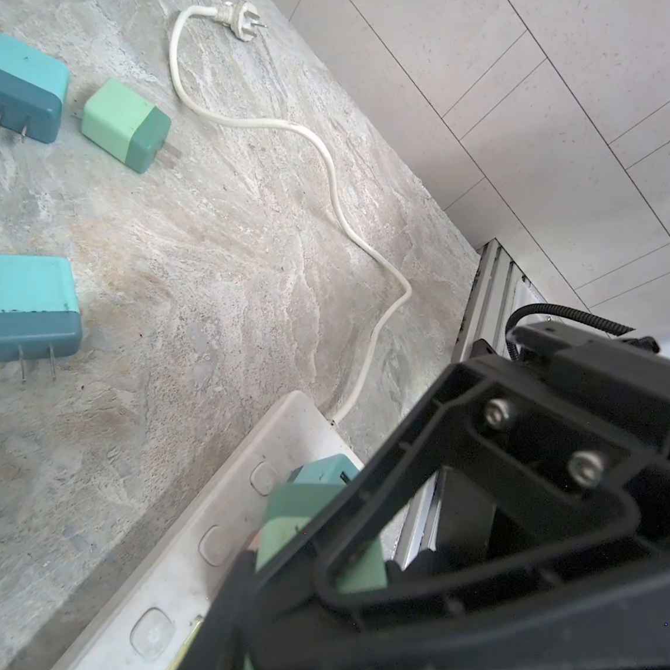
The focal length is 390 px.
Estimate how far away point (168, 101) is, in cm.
33.1
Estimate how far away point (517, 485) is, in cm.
8.4
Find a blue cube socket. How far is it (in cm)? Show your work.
Pixel: (20, 84)
Endpoints: (5, 127), (38, 51)
Apparent span = √((38 − 5)² + (127 − 51)²) = 83 px
Physical span ≈ 5.0 cm
Distance from the camera = focal length × physical span / apparent span = 390 × 5.0 / 83 = 23.5 cm
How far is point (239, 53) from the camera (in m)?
0.409
